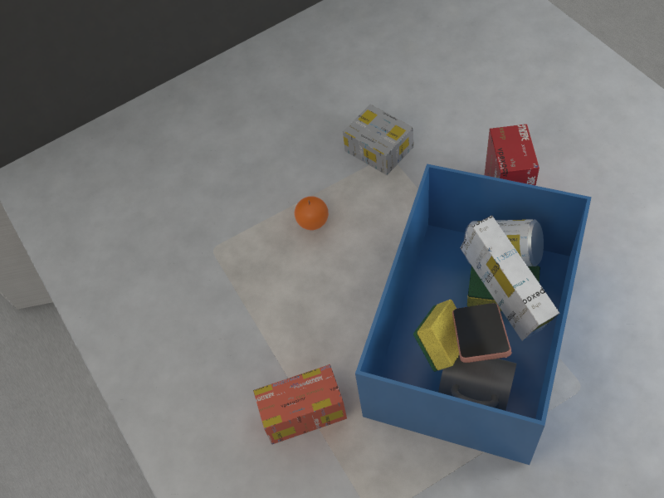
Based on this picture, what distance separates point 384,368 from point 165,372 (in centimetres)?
36.4

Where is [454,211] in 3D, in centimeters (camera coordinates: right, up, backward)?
(21.0, 6.5, -134.5)

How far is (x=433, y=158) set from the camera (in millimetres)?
1491

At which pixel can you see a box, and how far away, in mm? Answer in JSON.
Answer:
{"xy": [508, 278], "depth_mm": 1127}

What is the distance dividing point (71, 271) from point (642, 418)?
3.277 feet

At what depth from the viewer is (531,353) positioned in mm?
1256

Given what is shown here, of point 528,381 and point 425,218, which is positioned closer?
point 528,381

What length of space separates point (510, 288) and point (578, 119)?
0.530 m

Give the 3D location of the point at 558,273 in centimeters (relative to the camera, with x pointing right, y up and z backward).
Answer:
(38.3, -4.1, -132.9)

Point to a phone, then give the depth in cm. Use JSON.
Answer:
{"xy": [480, 333], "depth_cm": 109.9}

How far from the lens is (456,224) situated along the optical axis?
1376 mm

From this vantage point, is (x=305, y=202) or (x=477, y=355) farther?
(x=305, y=202)

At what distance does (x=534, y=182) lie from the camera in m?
1.291

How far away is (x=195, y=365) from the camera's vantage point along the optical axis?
1.307 metres

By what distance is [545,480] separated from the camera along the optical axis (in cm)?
115.3

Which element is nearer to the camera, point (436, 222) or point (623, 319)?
point (623, 319)

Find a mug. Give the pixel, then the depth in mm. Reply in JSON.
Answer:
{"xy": [480, 382], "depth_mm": 1160}

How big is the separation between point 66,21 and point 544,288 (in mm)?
977

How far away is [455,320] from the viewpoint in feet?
3.756

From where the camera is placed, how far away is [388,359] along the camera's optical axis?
127.4 cm
